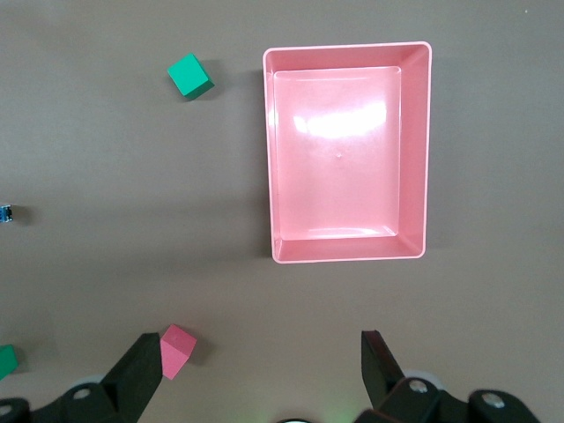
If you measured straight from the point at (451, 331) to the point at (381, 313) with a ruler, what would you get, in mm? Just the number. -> 146
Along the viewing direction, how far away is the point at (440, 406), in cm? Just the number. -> 9.7
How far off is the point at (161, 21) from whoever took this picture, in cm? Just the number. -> 56.5
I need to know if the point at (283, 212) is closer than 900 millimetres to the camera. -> Yes
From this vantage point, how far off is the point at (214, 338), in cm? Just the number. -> 67.3
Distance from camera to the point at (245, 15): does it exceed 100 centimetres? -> No
